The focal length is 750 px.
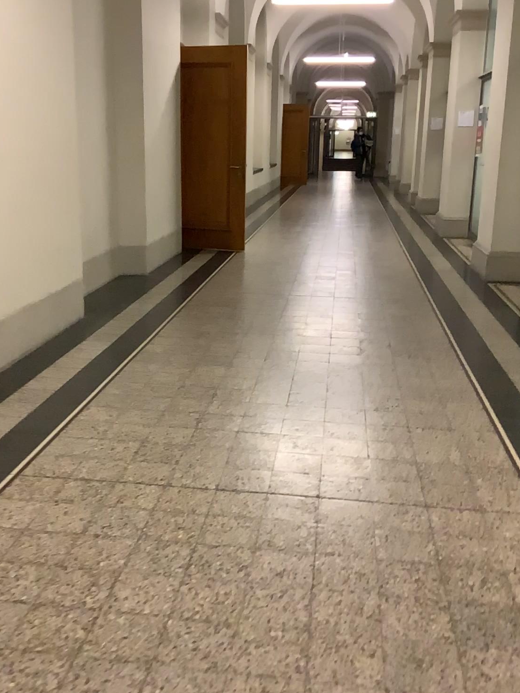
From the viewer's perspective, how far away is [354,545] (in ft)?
8.46

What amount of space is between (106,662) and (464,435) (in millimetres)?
2103

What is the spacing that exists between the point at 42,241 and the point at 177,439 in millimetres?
2121

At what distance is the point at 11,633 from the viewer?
206 centimetres

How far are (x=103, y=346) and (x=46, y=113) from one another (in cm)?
157

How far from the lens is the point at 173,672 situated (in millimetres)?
1942

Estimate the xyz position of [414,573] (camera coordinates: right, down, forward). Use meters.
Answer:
(0.49, 0.72, 2.42)

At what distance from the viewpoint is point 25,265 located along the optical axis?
462 cm

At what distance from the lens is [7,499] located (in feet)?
9.16

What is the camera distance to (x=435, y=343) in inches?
197

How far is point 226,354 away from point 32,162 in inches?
66.6

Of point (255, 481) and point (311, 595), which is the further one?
point (255, 481)

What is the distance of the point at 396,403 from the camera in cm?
393

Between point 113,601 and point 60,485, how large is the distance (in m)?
0.81

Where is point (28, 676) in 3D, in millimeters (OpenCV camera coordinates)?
(-581, 827, 1912)

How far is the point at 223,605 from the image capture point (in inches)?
87.5

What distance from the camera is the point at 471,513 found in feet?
9.22

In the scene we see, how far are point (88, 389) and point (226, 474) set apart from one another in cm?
123

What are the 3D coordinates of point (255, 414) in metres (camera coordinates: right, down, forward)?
(-0.02, 0.33, 3.73)
